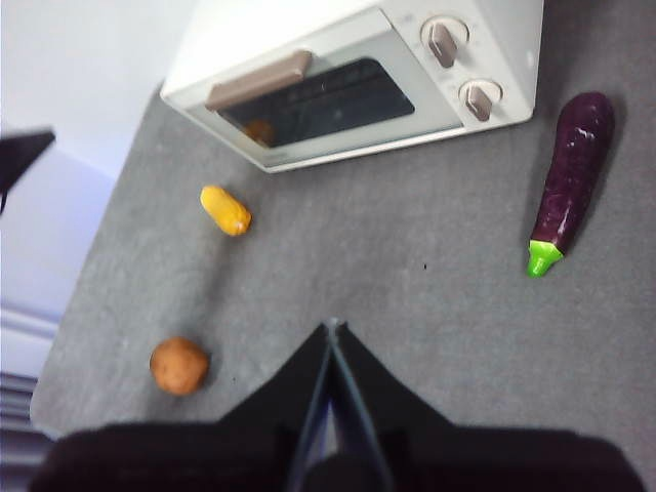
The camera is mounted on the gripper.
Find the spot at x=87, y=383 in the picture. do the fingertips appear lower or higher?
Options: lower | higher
higher
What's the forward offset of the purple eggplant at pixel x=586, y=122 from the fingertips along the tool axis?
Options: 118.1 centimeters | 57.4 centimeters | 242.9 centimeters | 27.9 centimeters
27.9 centimeters
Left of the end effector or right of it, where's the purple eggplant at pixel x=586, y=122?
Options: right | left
right
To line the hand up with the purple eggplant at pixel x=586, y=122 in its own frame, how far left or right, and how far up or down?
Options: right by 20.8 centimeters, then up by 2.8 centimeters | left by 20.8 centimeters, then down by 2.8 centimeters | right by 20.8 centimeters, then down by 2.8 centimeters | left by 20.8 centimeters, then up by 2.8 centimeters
right by 20.8 centimeters, then up by 2.8 centimeters
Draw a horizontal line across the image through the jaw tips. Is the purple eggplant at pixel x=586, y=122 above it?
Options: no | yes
yes
